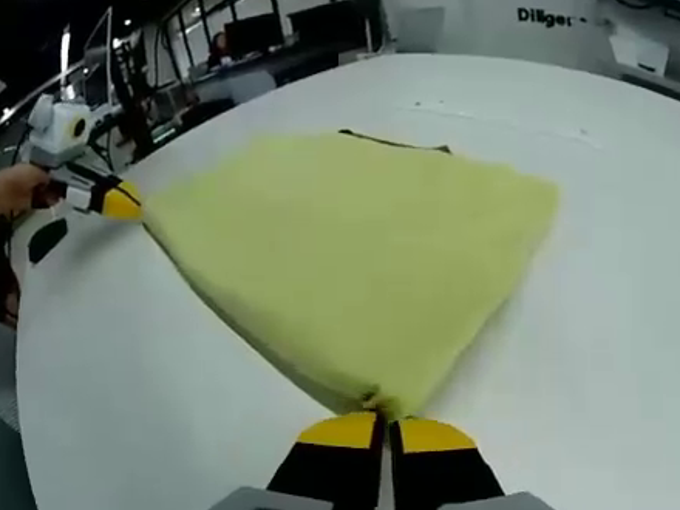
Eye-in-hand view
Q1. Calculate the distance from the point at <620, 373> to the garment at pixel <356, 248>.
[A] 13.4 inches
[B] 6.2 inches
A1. [B] 6.2 inches

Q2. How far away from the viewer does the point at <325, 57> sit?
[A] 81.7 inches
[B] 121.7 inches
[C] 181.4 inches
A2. [A] 81.7 inches

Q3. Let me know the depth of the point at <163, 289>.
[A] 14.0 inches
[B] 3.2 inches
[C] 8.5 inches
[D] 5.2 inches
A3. [C] 8.5 inches

